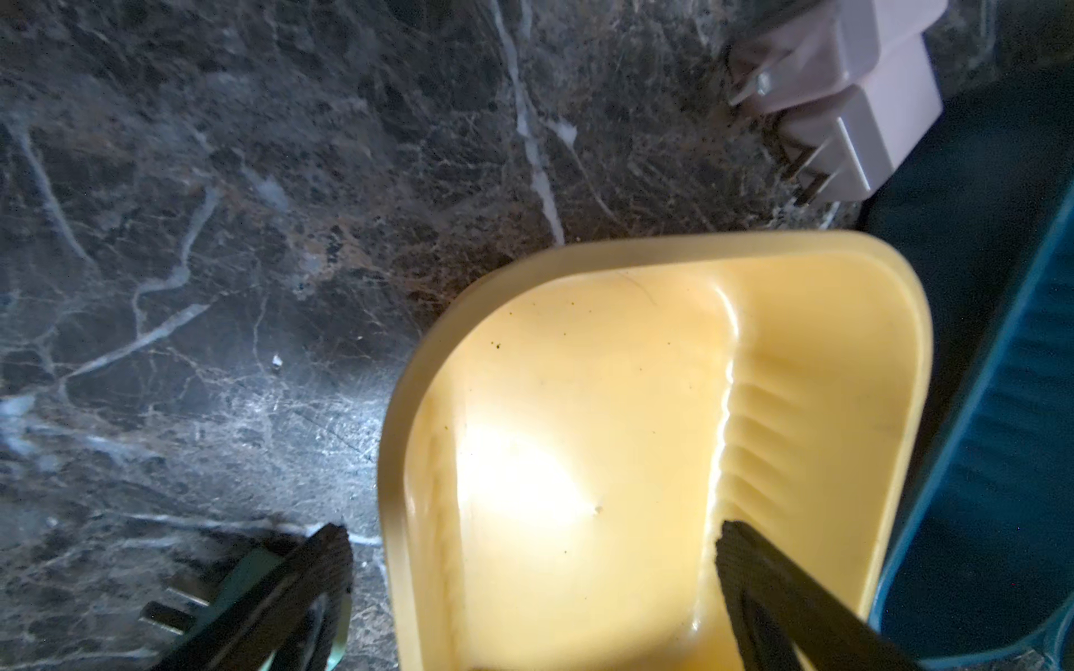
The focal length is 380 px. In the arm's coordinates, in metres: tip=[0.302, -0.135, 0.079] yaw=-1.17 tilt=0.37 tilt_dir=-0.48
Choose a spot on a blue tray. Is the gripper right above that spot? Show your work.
Blue tray: pixel (975, 206)
Where the gripper would land: (486, 424)
Offset right in the image ≈ 0.170 m
Offset up in the image ≈ 0.079 m
Image right, in the arm's axes = (cos(yaw), sin(yaw)) = (cos(-1.17), sin(-1.17)) = (0.390, -0.921)
Image up, in the arm's axes = (-sin(yaw), cos(yaw)) = (0.921, 0.390)
Move = offset right × image right + offset up × image up = 0.170 × (0.390, -0.921) + 0.079 × (0.921, 0.390) = (0.139, -0.126) m
New position = tip + move = (0.302, -0.135) + (0.139, -0.126) = (0.441, -0.261) m
Distance to move = √(0.139² + (-0.126)²) = 0.188 m
Lined up (within 0.02 m)? 0.188 ≥ 0.02, so no
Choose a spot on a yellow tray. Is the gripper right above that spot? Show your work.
Yellow tray: pixel (643, 390)
Where the gripper would land: (486, 424)
Offset right in the image ≈ 0.069 m
Offset up in the image ≈ 0.008 m
Image right, in the arm's axes = (cos(yaw), sin(yaw)) = (cos(-1.17), sin(-1.17)) = (0.390, -0.921)
Image up, in the arm's axes = (-sin(yaw), cos(yaw)) = (0.921, 0.390)
Move = offset right × image right + offset up × image up = 0.069 × (0.390, -0.921) + 0.008 × (0.921, 0.390) = (0.034, -0.060) m
New position = tip + move = (0.302, -0.135) + (0.034, -0.060) = (0.336, -0.195) m
Distance to move = √(0.034² + (-0.060)²) = 0.069 m
Lined up (within 0.02 m)? 0.069 ≥ 0.02, so no
